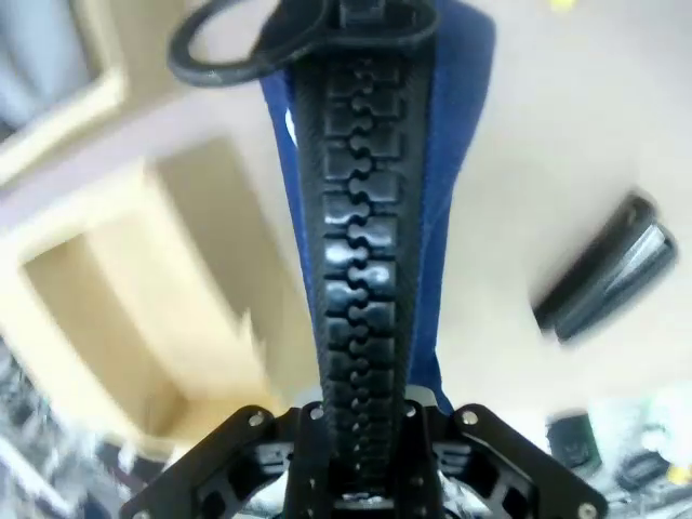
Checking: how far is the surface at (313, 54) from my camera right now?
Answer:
Approximately 6.1cm.
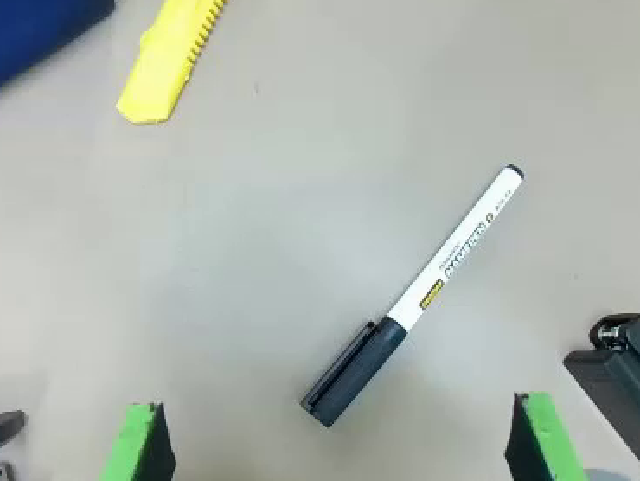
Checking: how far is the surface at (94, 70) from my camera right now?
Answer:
Approximately 25.2cm.
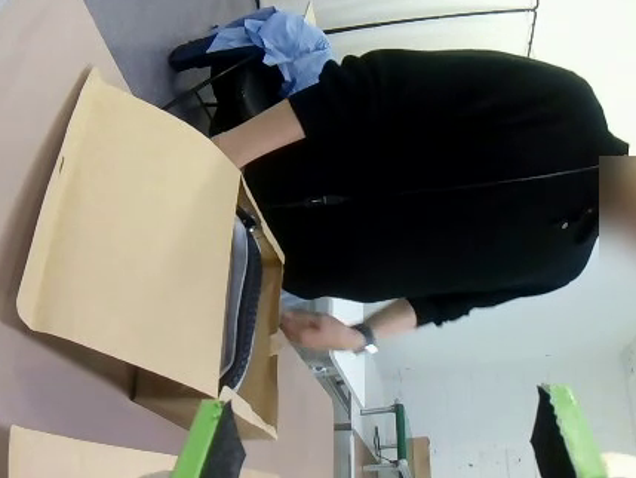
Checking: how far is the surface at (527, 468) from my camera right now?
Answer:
Approximately 321.4cm.
